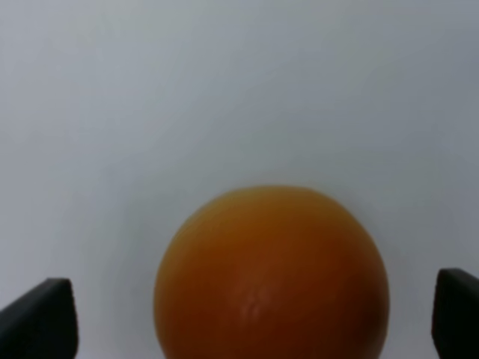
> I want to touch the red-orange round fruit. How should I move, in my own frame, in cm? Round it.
0 centimeters left, 1 centimeter up, 1 centimeter back
